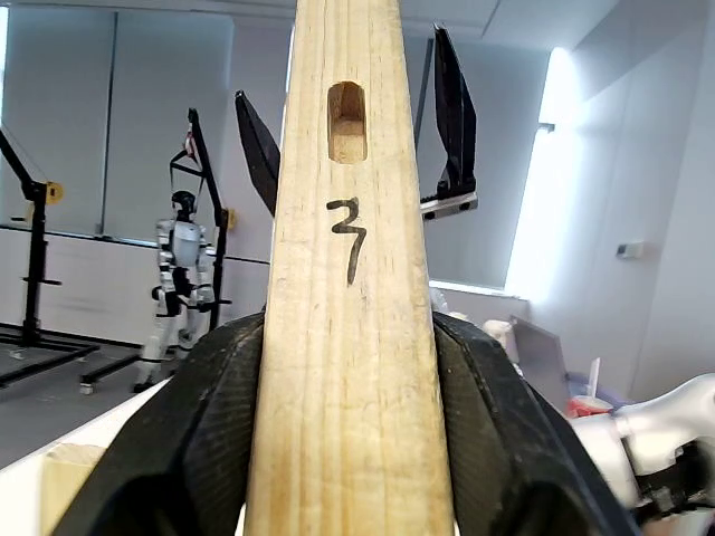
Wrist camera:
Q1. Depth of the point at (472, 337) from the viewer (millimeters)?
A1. Approximately 74 mm.

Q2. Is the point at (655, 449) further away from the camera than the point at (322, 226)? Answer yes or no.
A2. Yes.

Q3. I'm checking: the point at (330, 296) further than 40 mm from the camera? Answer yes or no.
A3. Yes.

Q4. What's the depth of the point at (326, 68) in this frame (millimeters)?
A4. Approximately 107 mm.

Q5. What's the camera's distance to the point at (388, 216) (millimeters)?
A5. Approximately 88 mm.

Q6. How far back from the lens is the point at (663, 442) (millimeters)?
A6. Approximately 263 mm.

